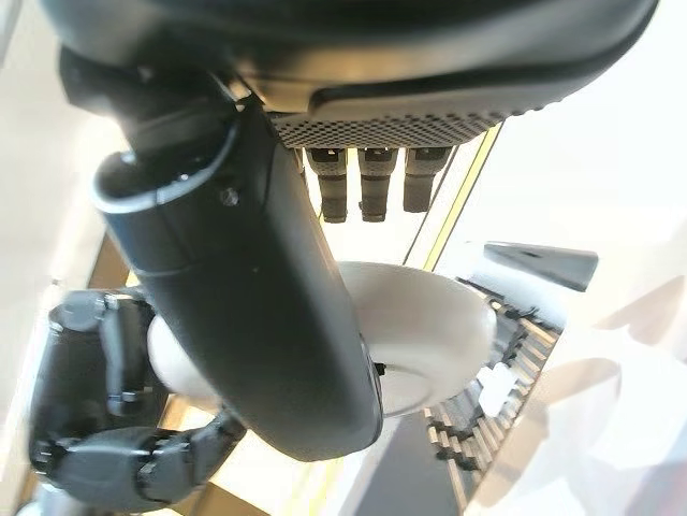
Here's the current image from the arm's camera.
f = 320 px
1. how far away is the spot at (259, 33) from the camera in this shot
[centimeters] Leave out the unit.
4.4
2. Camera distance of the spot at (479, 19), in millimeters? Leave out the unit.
42
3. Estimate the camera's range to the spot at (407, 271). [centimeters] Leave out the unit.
13.4
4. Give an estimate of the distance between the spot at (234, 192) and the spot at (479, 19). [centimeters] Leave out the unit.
4.4
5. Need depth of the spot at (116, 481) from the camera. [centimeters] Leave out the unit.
15.6
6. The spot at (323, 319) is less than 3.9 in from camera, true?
yes
